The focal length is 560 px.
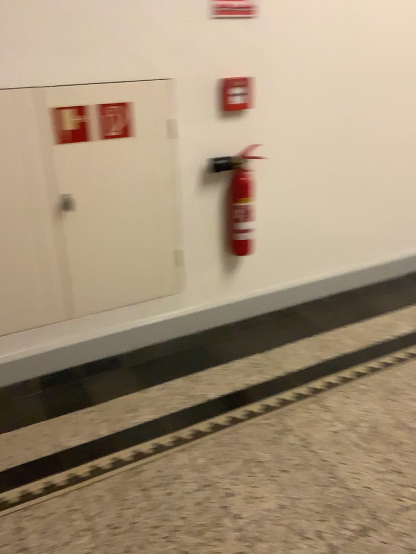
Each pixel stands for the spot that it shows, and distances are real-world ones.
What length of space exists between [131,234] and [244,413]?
897 mm

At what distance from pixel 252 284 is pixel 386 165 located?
93 centimetres

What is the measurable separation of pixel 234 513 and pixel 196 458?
0.28 meters

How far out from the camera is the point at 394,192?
296cm

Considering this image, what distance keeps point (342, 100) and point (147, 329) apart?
141cm

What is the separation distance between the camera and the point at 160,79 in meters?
2.25

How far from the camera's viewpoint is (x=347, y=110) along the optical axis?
2653mm

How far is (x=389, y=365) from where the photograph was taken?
8.28 ft

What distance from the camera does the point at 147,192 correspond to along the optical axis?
2416 mm

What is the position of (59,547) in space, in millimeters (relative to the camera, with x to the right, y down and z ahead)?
(-439, 805, 1697)

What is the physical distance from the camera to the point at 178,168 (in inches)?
95.5

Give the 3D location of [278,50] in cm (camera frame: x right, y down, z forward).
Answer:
(30, -98, 240)

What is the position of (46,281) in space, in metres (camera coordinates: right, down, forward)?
(-0.68, 0.02, 2.39)

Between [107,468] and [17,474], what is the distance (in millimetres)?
304

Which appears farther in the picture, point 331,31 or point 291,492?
point 331,31

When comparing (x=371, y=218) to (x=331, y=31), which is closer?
(x=331, y=31)

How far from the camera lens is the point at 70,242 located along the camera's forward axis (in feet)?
7.74

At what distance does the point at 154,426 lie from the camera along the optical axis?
219 cm

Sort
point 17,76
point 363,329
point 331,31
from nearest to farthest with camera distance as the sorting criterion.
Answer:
point 17,76 → point 331,31 → point 363,329

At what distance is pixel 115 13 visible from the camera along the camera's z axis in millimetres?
2088

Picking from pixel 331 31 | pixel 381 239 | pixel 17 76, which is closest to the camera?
pixel 17 76

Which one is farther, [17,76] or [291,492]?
[17,76]

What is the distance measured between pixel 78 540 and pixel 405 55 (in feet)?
8.09
